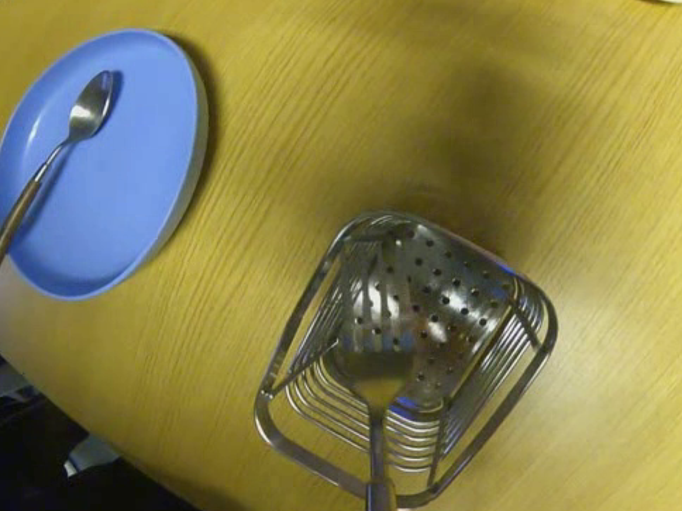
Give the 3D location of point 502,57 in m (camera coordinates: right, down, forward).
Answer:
(0.082, -0.132, 0.224)

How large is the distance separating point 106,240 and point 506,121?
25.9 cm

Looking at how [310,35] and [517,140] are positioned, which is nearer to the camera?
[517,140]

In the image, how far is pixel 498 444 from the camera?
0.23m

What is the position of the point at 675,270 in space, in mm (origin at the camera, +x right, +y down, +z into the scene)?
(174, -1, 199)

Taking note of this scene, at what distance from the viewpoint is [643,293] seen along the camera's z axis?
204mm

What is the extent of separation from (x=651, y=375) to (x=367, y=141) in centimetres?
21.3

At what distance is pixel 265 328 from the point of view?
26.4 centimetres

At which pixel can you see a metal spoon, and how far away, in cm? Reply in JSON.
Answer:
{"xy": [90, 110], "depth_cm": 28.1}

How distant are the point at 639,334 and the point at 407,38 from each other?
226 mm

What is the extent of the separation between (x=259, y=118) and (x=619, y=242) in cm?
21.2

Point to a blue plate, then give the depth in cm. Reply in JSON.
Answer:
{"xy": [109, 186], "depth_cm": 28.9}

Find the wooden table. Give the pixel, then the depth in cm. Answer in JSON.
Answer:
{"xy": [609, 186], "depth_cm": 21.0}

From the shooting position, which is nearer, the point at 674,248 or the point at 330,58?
the point at 674,248

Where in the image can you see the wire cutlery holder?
(406,355)

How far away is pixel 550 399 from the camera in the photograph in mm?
218

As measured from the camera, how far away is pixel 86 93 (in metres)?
0.28

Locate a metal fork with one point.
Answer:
[375,424]

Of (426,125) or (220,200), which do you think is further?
(220,200)

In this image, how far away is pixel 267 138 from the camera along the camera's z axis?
0.26m

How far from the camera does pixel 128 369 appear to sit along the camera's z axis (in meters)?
0.29

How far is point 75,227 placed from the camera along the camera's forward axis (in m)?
0.30
